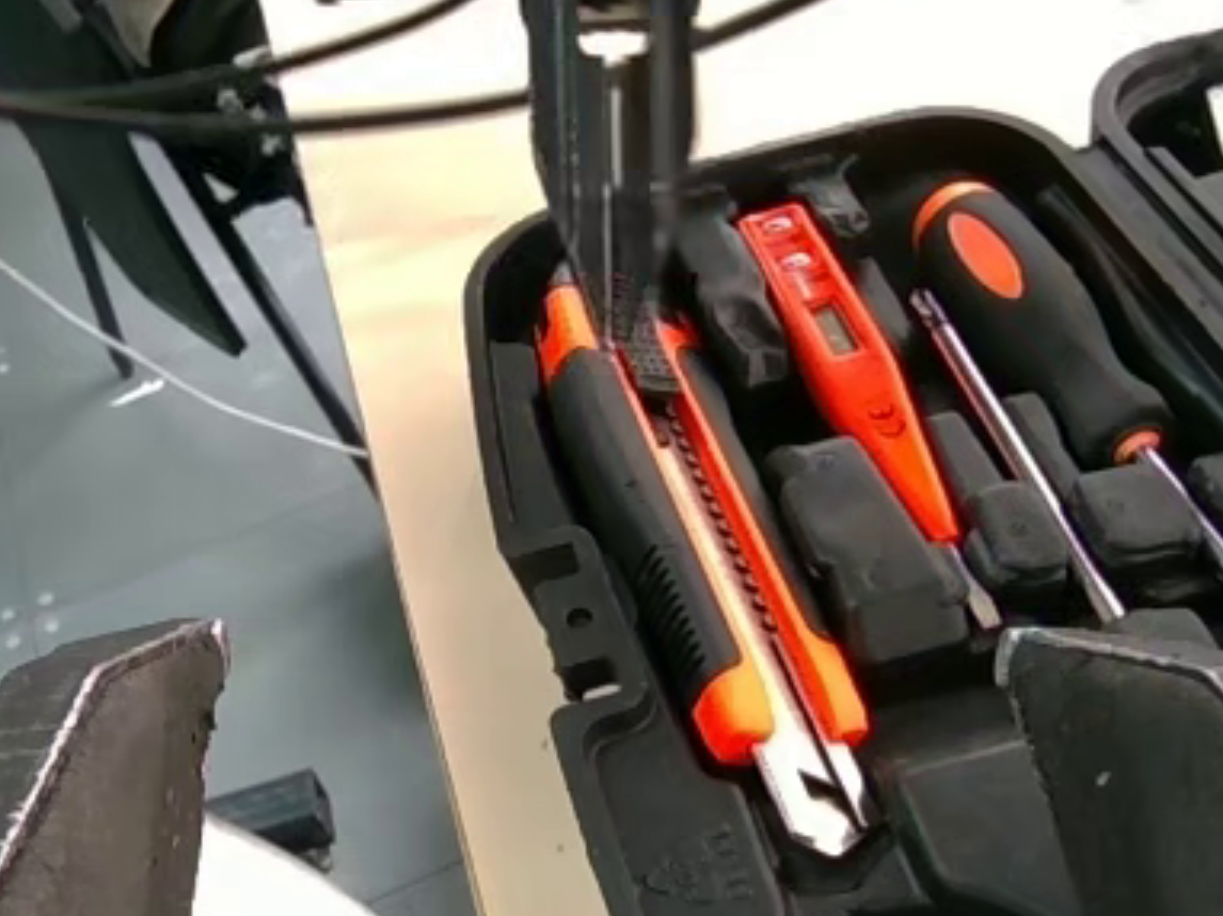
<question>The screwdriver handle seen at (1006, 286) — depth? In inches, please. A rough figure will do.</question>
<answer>10 inches from the camera.</answer>
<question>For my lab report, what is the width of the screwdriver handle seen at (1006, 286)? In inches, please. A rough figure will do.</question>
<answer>1 inch or so.</answer>
